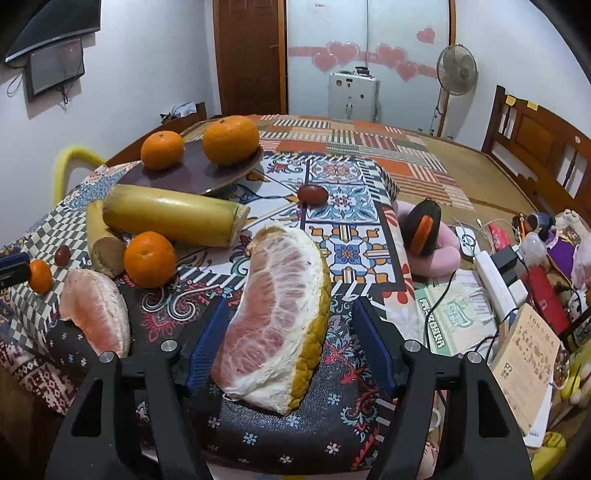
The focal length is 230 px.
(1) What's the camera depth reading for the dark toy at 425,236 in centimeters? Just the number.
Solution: 29.8
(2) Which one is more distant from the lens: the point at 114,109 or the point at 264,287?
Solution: point at 114,109
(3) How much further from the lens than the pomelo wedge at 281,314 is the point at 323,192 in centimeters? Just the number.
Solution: 9.3
